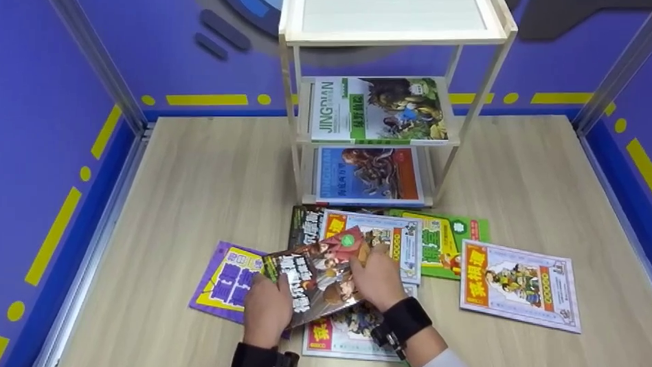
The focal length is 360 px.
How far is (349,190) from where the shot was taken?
814 millimetres

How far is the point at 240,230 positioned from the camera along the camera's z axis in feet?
2.623

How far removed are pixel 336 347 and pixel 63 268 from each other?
0.610 m

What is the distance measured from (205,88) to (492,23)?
0.697 metres

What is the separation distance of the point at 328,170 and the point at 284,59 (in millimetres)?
373

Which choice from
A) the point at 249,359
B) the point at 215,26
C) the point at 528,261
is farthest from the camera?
the point at 215,26

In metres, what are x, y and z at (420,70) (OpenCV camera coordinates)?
(0.228, -0.274, 0.895)

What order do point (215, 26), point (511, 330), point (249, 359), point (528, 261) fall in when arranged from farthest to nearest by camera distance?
point (215, 26) > point (528, 261) > point (511, 330) > point (249, 359)

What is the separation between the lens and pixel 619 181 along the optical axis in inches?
34.63

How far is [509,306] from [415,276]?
6.92 inches

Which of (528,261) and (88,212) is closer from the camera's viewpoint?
(528,261)

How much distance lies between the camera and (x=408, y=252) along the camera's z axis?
74.0 cm

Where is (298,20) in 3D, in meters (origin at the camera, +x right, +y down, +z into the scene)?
(-0.039, -0.228, 0.515)

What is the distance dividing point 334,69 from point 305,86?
168 millimetres

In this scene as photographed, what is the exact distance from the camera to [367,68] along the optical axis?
86.6 centimetres

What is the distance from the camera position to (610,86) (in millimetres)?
878

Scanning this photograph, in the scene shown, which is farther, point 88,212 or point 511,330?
point 88,212

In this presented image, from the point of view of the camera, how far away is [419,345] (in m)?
0.539

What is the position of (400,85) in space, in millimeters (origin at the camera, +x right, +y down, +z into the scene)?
(144, -191, 715)

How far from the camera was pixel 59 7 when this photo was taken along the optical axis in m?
0.749

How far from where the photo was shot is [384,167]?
85.2 centimetres

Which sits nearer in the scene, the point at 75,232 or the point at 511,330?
the point at 511,330

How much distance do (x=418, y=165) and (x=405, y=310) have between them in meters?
0.393
